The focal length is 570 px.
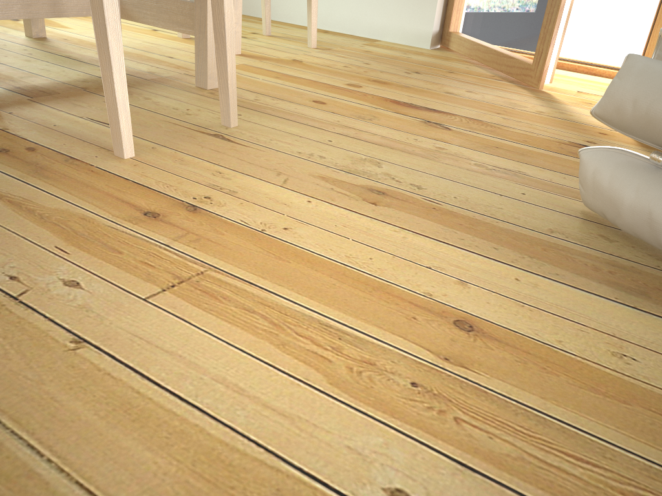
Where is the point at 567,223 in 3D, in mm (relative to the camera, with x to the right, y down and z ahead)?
(438, -13, 1062)

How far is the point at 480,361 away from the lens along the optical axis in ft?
2.21

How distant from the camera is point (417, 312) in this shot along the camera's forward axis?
2.48 ft

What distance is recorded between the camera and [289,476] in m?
0.50

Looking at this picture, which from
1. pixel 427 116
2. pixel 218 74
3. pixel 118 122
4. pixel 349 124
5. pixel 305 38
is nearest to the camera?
pixel 118 122

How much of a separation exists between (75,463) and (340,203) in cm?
65

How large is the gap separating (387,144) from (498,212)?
0.40 metres

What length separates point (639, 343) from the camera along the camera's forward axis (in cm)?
74

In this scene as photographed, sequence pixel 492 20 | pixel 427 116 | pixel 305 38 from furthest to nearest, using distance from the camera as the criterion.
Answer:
pixel 305 38, pixel 492 20, pixel 427 116

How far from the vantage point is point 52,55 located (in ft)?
6.26

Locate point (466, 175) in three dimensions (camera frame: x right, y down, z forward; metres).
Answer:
(0.29, -0.12, 1.25)

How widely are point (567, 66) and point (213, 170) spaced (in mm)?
2113

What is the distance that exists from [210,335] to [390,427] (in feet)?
0.77

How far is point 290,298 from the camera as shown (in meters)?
0.75

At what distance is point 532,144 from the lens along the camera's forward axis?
4.95 feet

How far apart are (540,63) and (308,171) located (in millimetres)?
1318

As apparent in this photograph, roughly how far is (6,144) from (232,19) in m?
0.55

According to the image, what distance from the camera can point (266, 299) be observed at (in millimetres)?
747

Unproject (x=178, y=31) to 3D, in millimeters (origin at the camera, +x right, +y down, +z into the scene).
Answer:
(-457, -597, 1713)

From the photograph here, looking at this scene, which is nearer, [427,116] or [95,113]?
[95,113]

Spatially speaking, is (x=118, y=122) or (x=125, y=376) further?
(x=118, y=122)

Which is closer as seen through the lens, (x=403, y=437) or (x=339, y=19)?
(x=403, y=437)

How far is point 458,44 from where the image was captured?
2.72m
